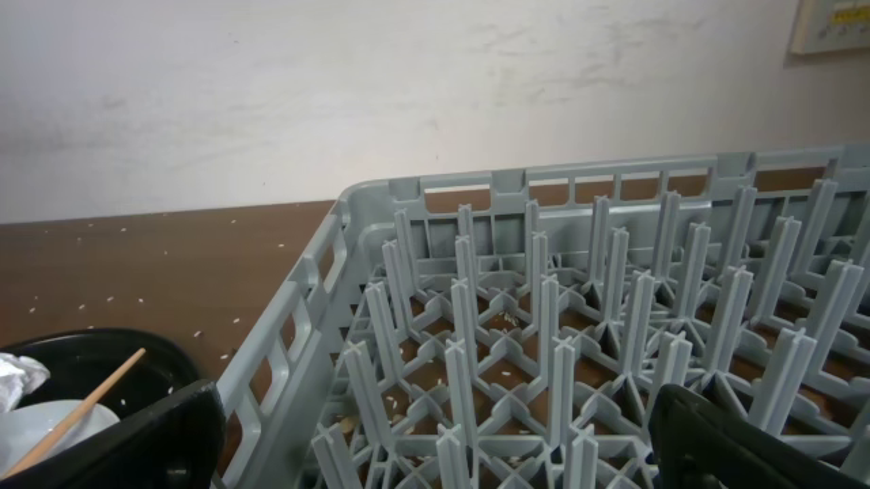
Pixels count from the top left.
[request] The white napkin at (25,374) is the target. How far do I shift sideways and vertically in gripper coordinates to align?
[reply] 32.6 cm left, then 17.0 cm down.
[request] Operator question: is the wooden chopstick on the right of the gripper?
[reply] No.
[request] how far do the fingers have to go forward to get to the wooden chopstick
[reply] 19.1 cm.
